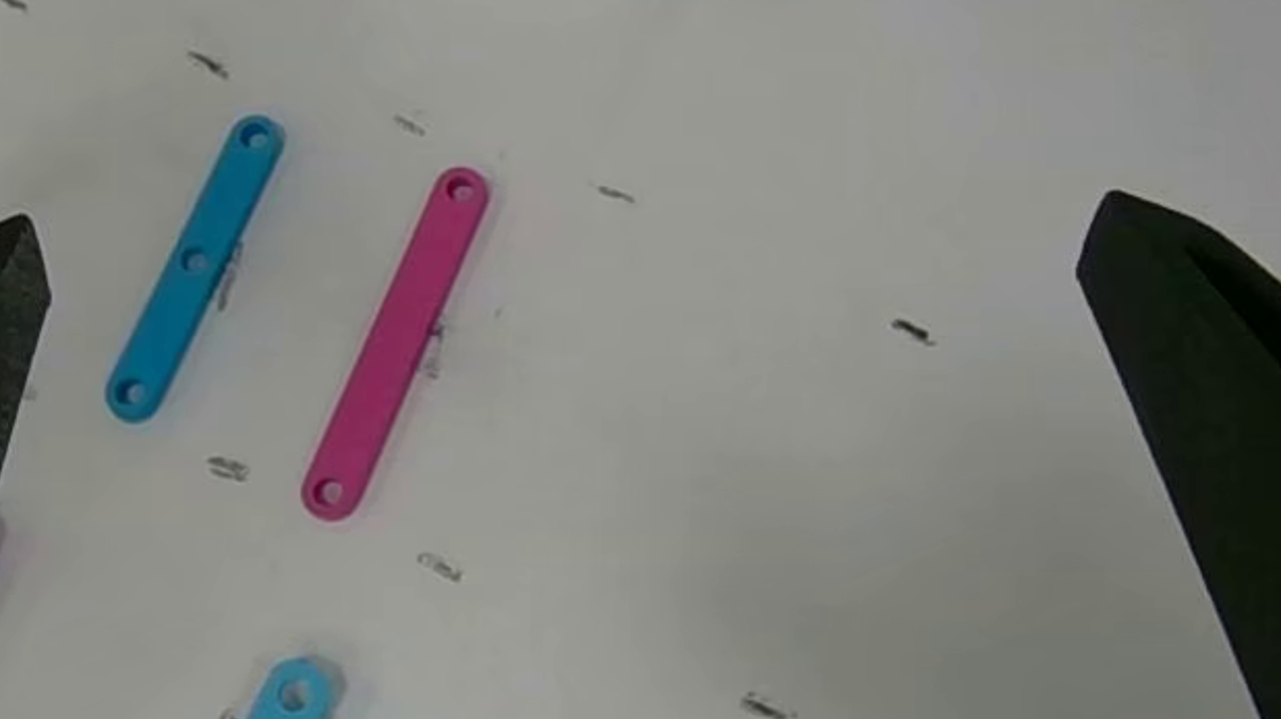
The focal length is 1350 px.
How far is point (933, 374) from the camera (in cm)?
42.1
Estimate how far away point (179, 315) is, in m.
0.456
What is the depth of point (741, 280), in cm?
44.3
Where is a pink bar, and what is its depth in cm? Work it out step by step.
Pixel: (390, 355)
Edges: (320, 517), (471, 169)
Apparent span = √((471 - 320)² + (517 - 169)²) = 379 px
Actual span ≈ 12.9 cm
Depth = focal length × actual span / apparent span = 1350 × 12.9 / 379 = 45.9 cm
